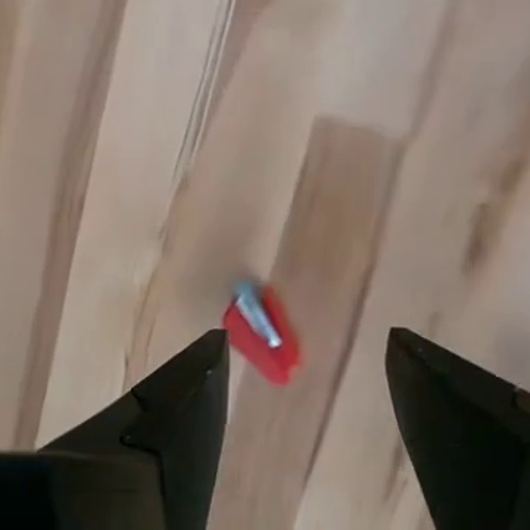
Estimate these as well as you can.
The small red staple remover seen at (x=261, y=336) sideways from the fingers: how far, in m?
left: 0.014 metres
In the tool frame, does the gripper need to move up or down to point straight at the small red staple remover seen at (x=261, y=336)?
down
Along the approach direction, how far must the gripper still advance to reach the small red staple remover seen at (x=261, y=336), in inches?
around 3.2 inches
